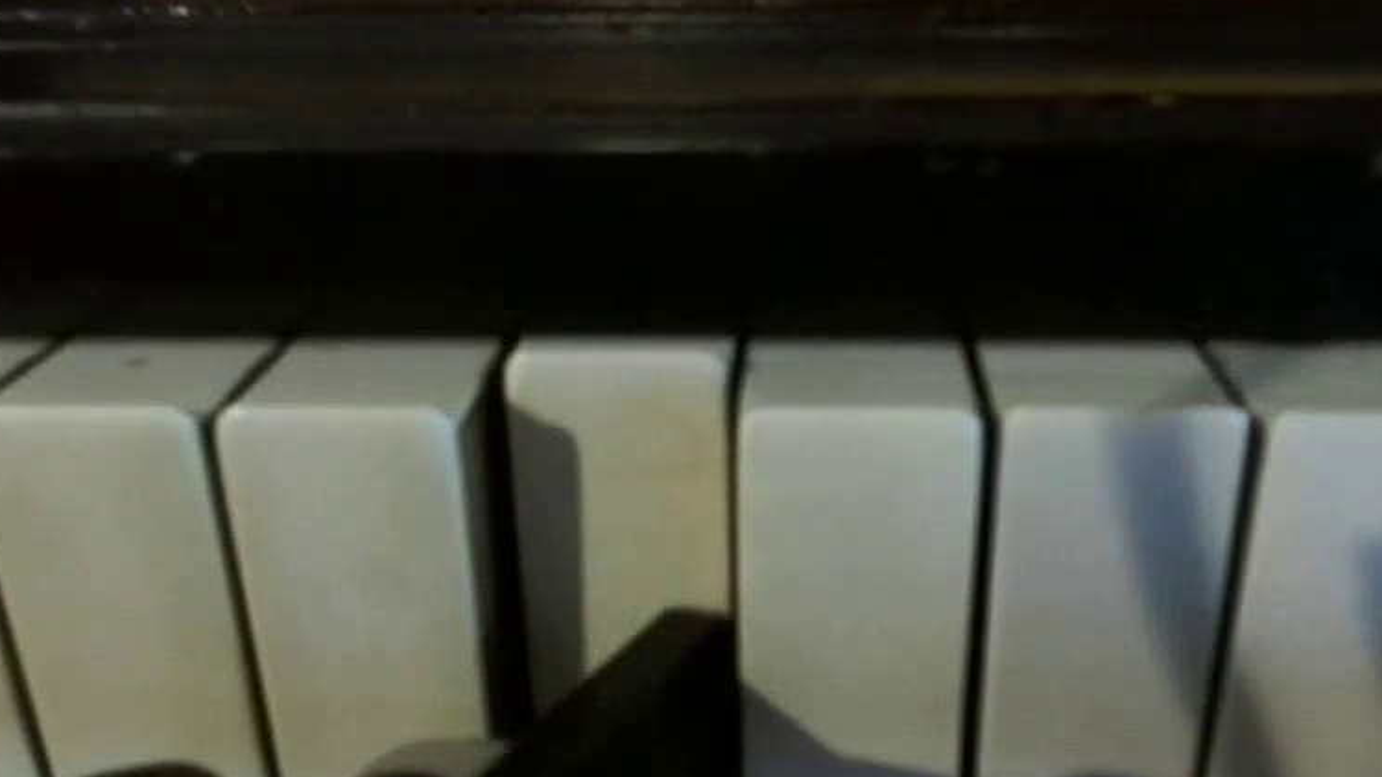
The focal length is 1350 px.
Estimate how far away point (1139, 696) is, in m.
0.133
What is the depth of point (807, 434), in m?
0.122
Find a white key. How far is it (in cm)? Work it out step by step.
Location: (355, 427)
Edge pixels: (240, 573), (488, 573)
Apparent size = 488 - 240 = 248 px
True size ≈ 2.3 cm
Depth = focal length × true size / apparent size = 1350 × 2.3 / 248 = 12.5 cm
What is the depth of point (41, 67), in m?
0.170
